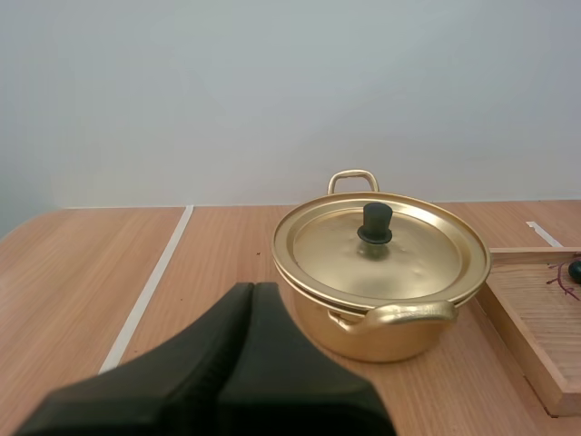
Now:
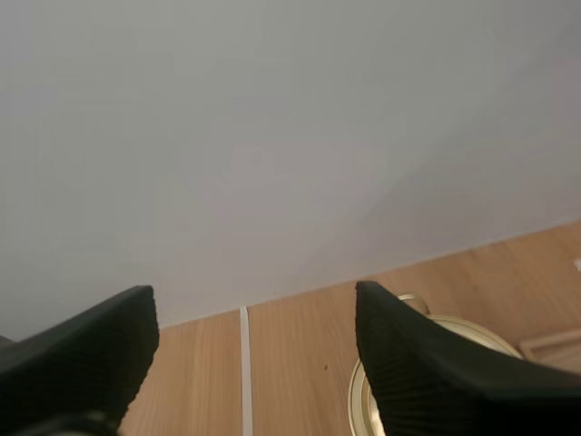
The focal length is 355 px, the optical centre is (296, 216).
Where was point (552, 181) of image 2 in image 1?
[511, 138]
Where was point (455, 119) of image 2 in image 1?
[433, 27]
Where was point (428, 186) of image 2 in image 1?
[400, 101]
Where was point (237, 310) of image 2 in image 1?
[183, 207]
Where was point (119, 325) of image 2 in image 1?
on the gripper
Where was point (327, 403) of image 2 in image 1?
[249, 276]
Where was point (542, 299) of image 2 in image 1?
[491, 239]
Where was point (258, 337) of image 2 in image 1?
[196, 226]
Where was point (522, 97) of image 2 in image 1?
[492, 24]
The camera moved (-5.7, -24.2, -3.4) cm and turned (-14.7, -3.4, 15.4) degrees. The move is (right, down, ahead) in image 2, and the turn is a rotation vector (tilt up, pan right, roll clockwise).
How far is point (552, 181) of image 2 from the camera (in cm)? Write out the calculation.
In image 1: (511, 138)
Lens distortion: small
With the camera's turn undone = (511, 138) rotated by (14.7, 3.4, -15.4) degrees = (523, -40)
Shift in y = -40 - 181 = -221 px
Pixels from centre = -40 - 216 = -256 px
Depth = (focal length * move down - pixels from centre * move ahead) / shift = (355 * (-24.2) - (-256) * (-3.4)) / (-221) = (-8591 - 870.4) / (-221) = -9461.4 / (-221) = 42.8 cm
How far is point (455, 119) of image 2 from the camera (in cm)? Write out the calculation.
In image 1: (433, 27)
Lens distortion: small
With the camera's turn undone = (433, 27) rotated by (14.7, 3.4, -15.4) degrees = (408, -162)
Shift in y = -162 - 119 = -281 px
Pixels from centre = -162 - 216 = -378 px
Depth = (focal length * move down - pixels from centre * move ahead) / shift = (355 * (-24.2) - (-378) * (-3.4)) / (-281) = (-8591 - 1285.2) / (-281) = -9876.2 / (-281) = 35.1 cm
